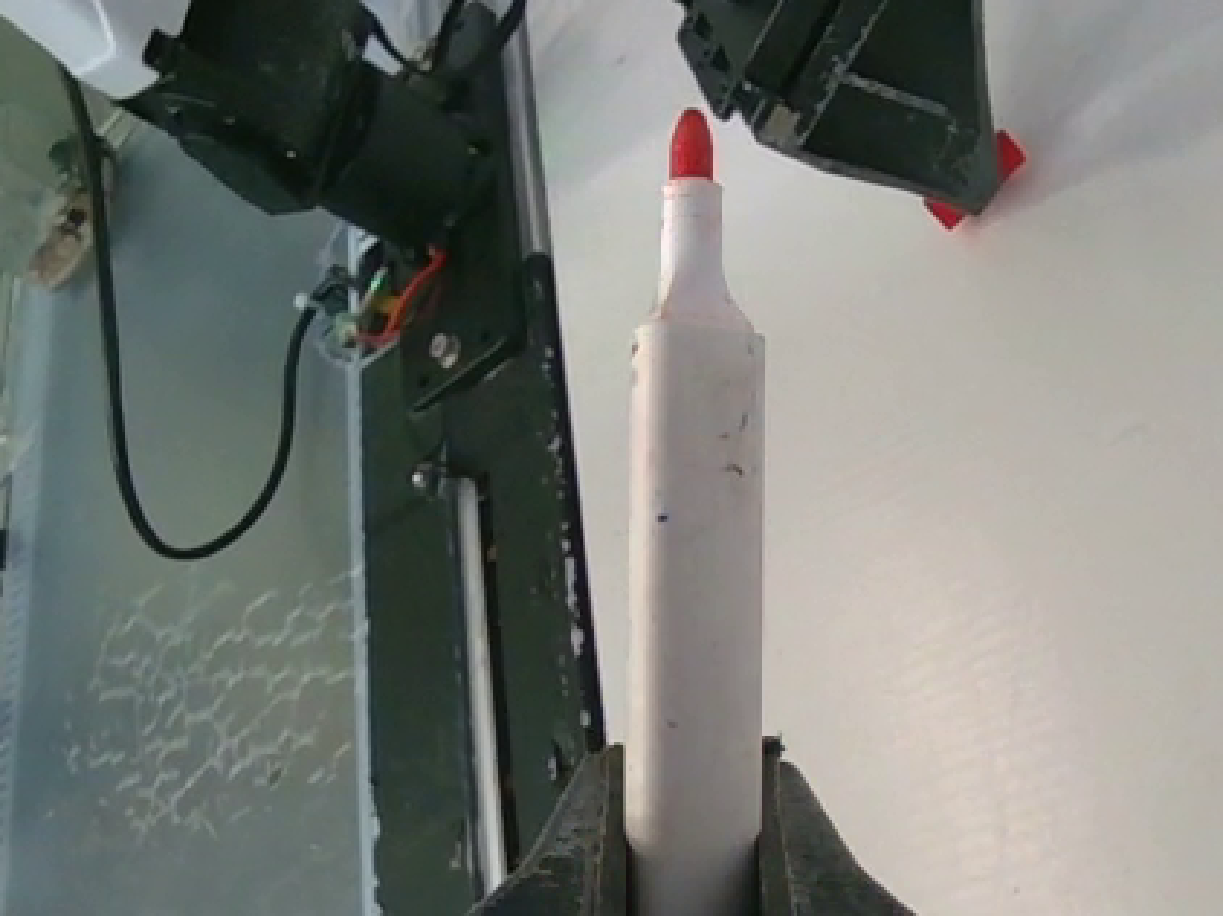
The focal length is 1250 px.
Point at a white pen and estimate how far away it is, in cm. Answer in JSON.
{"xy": [691, 558], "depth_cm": 10.9}
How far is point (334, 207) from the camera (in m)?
0.52
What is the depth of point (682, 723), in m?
0.11
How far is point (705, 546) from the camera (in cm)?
10.9
